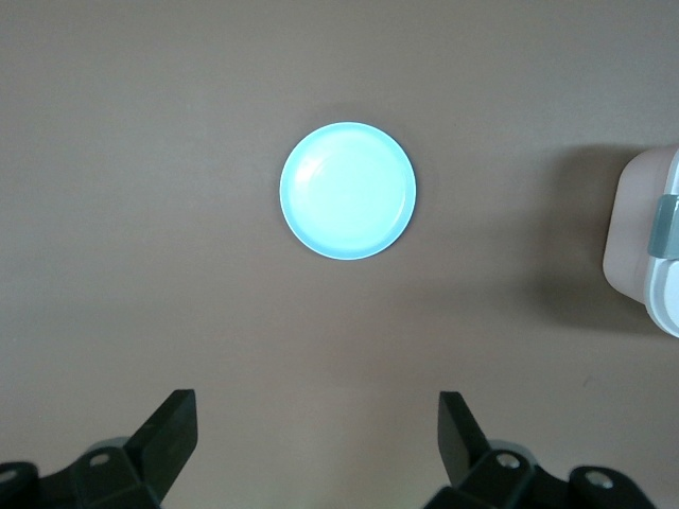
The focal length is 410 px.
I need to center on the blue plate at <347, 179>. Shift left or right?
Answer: right
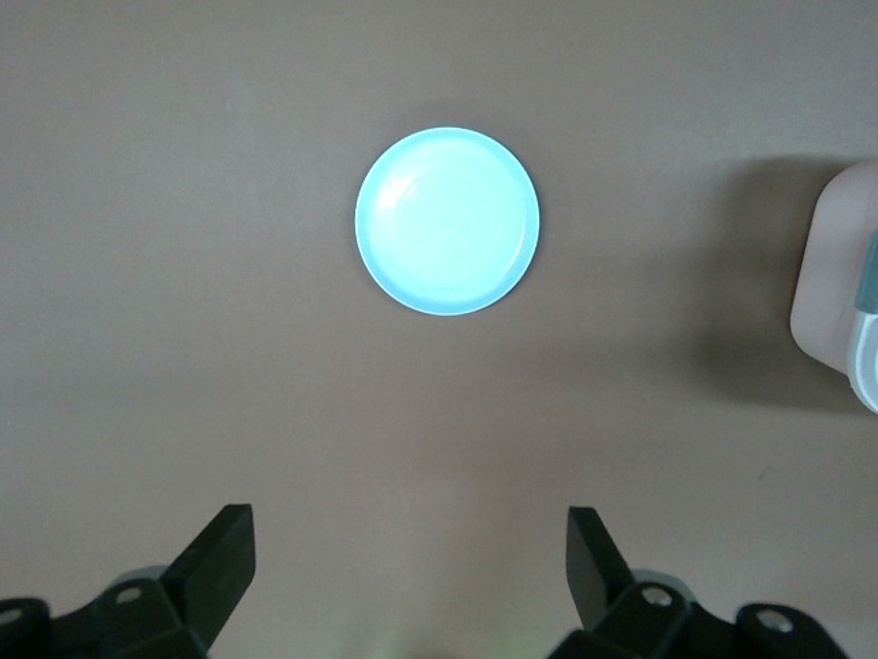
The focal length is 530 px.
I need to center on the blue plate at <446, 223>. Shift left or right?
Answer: right
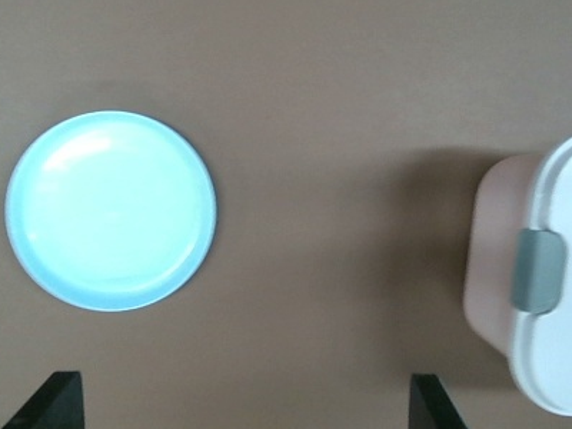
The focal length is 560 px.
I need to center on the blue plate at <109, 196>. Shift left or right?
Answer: left
